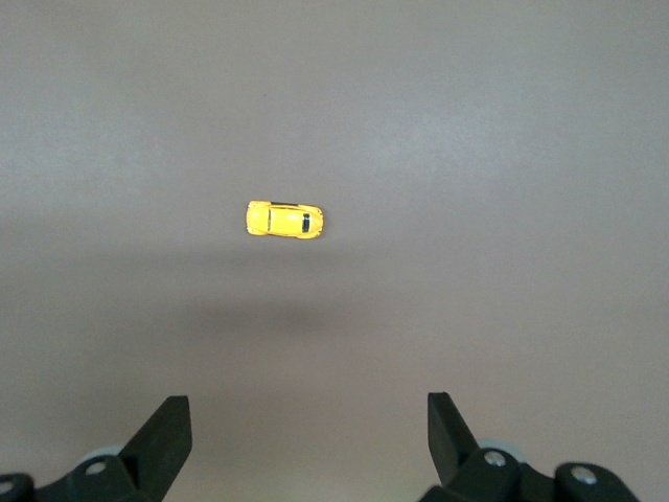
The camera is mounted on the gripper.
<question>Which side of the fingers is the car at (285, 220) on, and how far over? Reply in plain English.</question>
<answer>About 55 millimeters left.</answer>
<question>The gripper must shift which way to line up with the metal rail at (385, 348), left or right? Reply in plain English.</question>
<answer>I can't answer that: there isn't a metal rail in the photo.</answer>
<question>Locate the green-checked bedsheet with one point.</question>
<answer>I can't see the green-checked bedsheet here.</answer>
